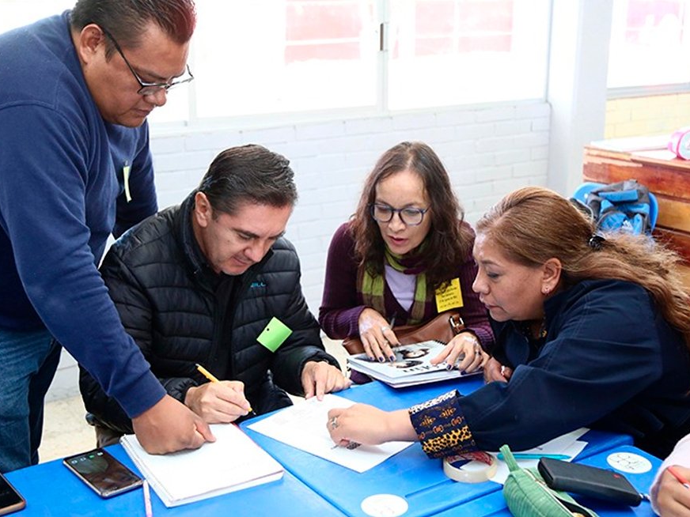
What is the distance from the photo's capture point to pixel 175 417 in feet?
4.88

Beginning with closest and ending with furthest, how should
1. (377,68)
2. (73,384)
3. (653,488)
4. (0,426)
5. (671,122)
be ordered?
(653,488), (0,426), (73,384), (377,68), (671,122)

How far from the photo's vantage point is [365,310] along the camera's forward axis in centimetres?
232

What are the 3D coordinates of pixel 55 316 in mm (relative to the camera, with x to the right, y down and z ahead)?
(-509, 102, 1424)

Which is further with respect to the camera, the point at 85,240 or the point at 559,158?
the point at 559,158

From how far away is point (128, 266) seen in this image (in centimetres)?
187

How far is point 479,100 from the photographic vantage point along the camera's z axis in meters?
4.65

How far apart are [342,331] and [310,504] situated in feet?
3.31

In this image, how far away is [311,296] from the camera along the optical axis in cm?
413

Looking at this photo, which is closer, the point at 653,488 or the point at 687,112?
the point at 653,488

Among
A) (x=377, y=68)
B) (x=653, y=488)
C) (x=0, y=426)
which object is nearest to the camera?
(x=653, y=488)

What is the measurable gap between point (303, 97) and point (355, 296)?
1860 mm

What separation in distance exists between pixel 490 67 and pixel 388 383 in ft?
10.8

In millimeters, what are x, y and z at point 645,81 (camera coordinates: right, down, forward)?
(2094, -1239, 5689)

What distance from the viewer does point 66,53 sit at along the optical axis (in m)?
1.53

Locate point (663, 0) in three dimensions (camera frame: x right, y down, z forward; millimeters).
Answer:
(2195, -1780, 5624)

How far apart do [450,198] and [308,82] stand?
189 centimetres

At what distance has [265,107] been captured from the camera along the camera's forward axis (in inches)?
155

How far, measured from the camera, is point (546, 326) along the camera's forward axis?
1754mm

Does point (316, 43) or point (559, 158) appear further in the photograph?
point (559, 158)

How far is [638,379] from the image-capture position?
1.57m

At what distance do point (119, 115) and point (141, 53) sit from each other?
188 mm

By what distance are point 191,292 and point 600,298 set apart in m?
0.92
